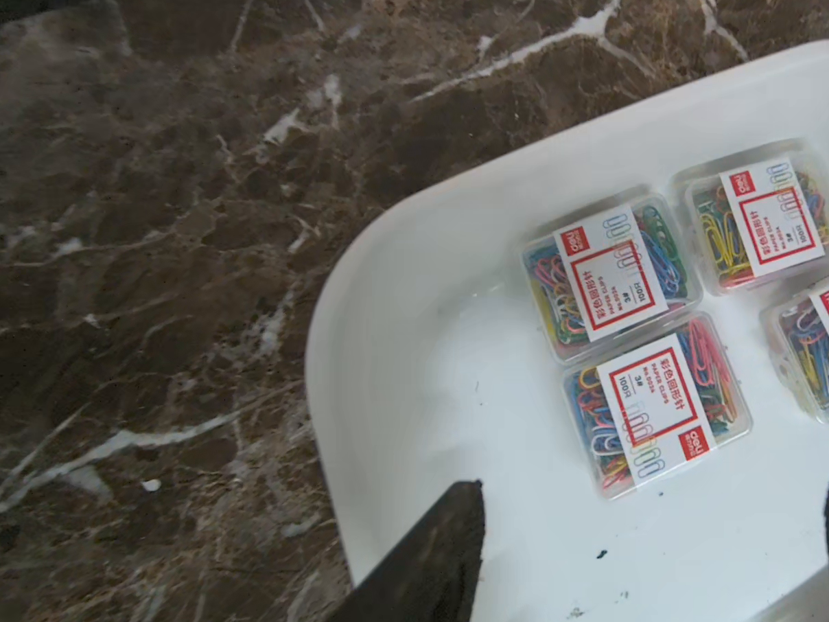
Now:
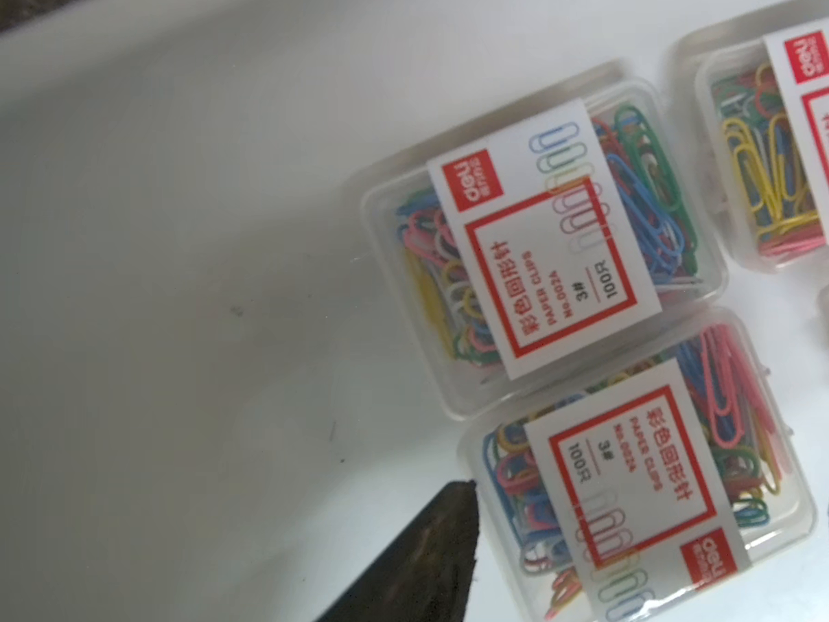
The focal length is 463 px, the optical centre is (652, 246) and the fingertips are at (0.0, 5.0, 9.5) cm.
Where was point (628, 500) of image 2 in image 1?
[650, 408]
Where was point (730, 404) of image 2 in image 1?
[705, 365]
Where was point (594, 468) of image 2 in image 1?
[632, 390]
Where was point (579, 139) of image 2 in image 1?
[627, 222]
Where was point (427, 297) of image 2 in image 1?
[540, 306]
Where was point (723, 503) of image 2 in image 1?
[701, 412]
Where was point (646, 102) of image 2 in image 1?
[660, 204]
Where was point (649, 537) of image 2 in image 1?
[661, 429]
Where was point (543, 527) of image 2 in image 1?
[605, 426]
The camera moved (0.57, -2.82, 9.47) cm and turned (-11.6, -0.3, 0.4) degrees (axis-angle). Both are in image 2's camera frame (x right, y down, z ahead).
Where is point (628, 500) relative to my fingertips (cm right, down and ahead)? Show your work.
In image 1: (650, 408)
Lens distortion: small
Corrected for the turn = (650, 408) rotated by (11.6, 0.3, -0.4) degrees = (653, 308)
Parallax in y = 308 - 500 = -192 px
Pixels from centre = 308 - 246 = 62 px
Depth = (focal length * move down - pixels from centre * move ahead) / parallax = (463 * (-2.82) - 62 * 9.47) / (-192) = (-1305.66 - 587.14) / (-192) = -1892.8 / (-192) = 9.9 cm
Right of the camera ~ -0.5 cm
Down from the camera ~ 5.1 cm
Offset = (right, down, depth) - fingertips = (-0.5, 5.1, 9.9) - (0.0, 5.0, 9.5) = (-0.5, 0.1, 0.4) cm
Is that point where the fingertips would close? yes
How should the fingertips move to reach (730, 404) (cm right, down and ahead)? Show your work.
In image 1: (705, 365)
Lens distortion: small
Corrected for the turn = (705, 365) rotated by (11.6, 0.3, -0.4) degrees = (706, 268)
Parallax in y = 268 - 404 = -136 px
Pixels from centre = 268 - 246 = 22 px
Depth = (focal length * move down - pixels from centre * move ahead) / parallax = (463 * (-2.82) - 22 * 9.47) / (-136) = (-1305.66 - 208.34) / (-136) = -1514 / (-136) = 11.1 cm
Right of the camera ~ 1.9 cm
Down from the camera ~ 3.6 cm
Offset = (right, down, depth) - fingertips = (1.9, 3.6, 11.1) - (0.0, 5.0, 9.5) = (1.9, -1.4, 1.6) cm
Is that point where the fingertips would close? no
